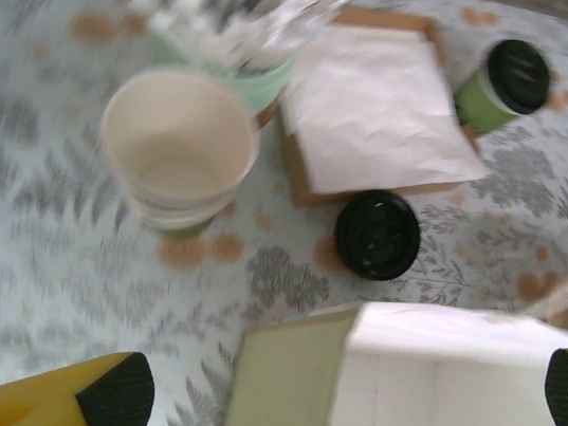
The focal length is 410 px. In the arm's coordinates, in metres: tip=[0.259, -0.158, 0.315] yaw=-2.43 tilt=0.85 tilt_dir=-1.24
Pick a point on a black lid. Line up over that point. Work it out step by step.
Black lid: pixel (378, 235)
Spot straight below the gripper: (214, 362)
Offset right in the picture ≈ 0.148 m
Offset up in the picture ≈ 0.121 m
Picture right, in the arm's axes = (cos(yaw), sin(yaw)) = (cos(-2.43), sin(-2.43)) = (-0.757, -0.653)
Picture up, in the arm's axes = (-sin(yaw), cos(yaw)) = (0.653, -0.757)
Move = offset right × picture right + offset up × picture up = 0.148 × (-0.757, -0.653) + 0.121 × (0.653, -0.757) = (-0.033, -0.188) m
Goal = tip + move = (0.259, -0.158) + (-0.033, -0.188) = (0.226, -0.346) m
Length of the move = √((-0.033)² + (-0.188)²) = 0.191 m
Lined up before moving (within 0.02 m)? 0.191 ≥ 0.02, so no
